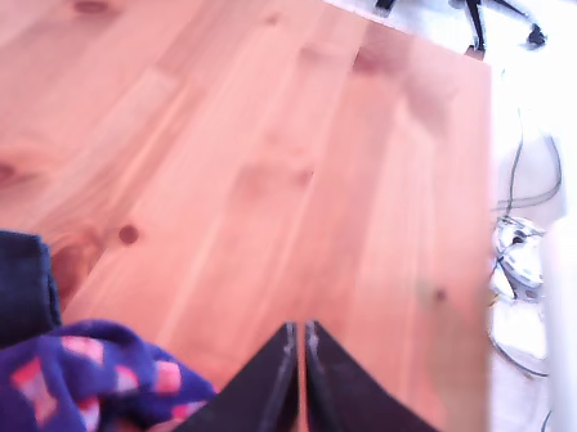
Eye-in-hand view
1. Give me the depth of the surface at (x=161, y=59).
44.2 cm
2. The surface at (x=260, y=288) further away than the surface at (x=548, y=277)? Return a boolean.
false
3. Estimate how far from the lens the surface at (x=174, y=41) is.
46.2 cm
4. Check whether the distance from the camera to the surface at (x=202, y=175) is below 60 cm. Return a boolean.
true
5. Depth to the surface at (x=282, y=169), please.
39.7 cm
